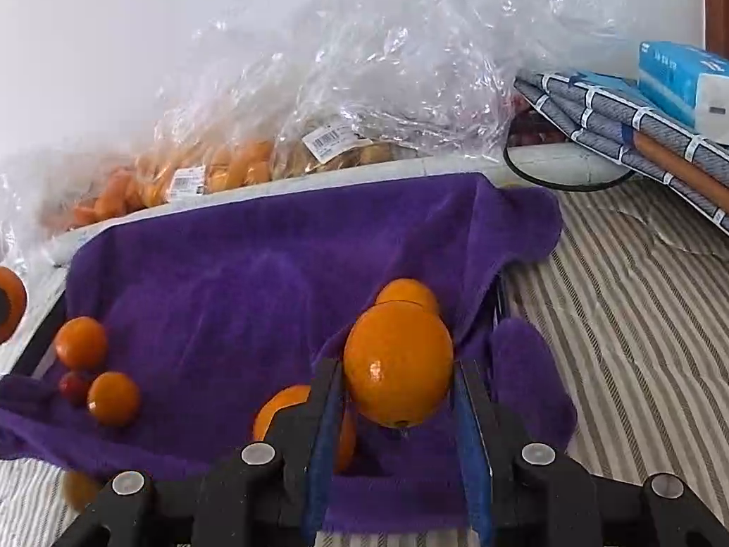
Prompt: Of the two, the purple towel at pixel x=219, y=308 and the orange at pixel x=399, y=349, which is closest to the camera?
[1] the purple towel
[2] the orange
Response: [2]

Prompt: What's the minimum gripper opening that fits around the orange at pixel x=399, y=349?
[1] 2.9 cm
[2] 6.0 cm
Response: [1]

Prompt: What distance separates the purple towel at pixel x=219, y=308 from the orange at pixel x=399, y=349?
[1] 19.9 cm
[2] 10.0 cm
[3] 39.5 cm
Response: [1]

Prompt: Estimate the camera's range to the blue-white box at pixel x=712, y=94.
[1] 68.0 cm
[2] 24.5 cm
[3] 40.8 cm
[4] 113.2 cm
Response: [2]

